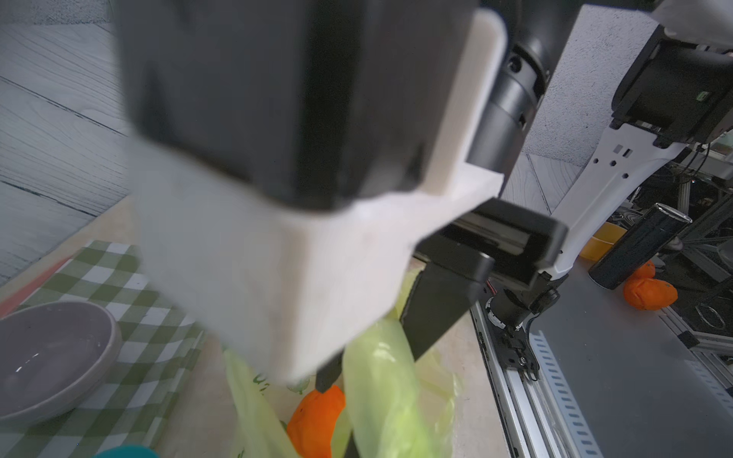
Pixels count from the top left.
left or right from the fingertips to the green checked cloth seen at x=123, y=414 ... Left.
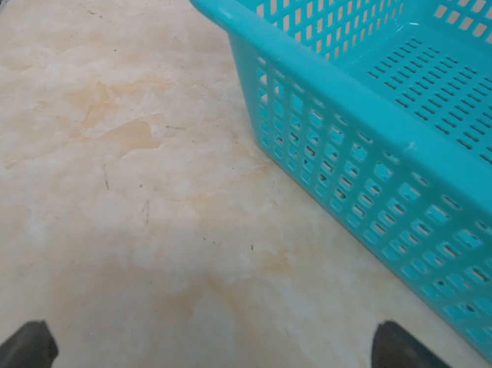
left or right from the fingertips to the teal basket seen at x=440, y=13 ... Right.
